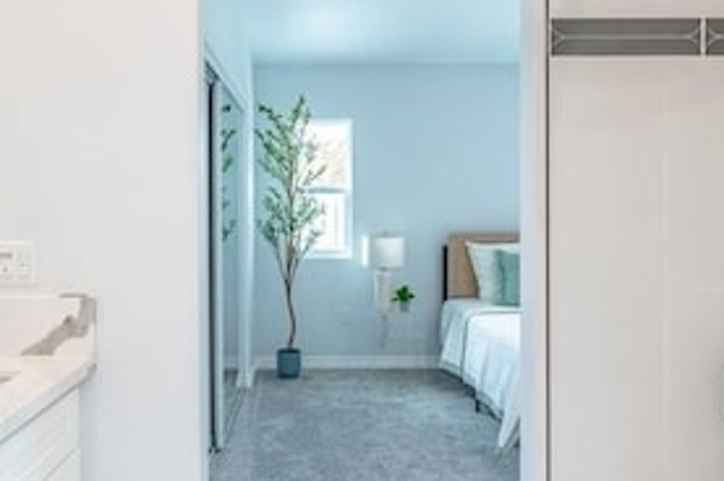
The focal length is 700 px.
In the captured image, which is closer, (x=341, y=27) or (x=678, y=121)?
(x=678, y=121)

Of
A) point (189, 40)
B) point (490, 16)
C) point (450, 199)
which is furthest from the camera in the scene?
point (450, 199)

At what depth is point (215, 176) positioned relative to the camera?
3.64 m

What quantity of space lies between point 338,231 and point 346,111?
1002mm

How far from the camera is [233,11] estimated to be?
13.4 feet

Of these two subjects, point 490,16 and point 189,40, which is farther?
point 490,16

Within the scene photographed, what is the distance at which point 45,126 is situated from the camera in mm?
1712

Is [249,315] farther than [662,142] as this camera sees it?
Yes

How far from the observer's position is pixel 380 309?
5748 mm

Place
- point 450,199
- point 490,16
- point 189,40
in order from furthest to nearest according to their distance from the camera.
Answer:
1. point 450,199
2. point 490,16
3. point 189,40

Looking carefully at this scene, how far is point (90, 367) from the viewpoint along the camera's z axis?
170 cm

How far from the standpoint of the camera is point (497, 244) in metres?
5.69

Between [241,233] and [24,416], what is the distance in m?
3.59

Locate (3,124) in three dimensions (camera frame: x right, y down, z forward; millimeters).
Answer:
(-916, -299, 1710)

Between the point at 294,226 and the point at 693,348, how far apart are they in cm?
391

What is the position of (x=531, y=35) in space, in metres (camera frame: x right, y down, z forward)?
(0.42, -0.52, 1.78)

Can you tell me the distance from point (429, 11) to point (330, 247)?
2157 millimetres

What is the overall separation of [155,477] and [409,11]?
3.50 meters

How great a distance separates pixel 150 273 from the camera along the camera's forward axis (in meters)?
1.74

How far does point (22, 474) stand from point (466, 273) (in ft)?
15.0

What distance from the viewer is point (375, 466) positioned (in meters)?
3.50

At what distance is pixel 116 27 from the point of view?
1.71m

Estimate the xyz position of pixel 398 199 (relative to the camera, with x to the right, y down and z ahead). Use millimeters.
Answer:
(278, -352, 5823)
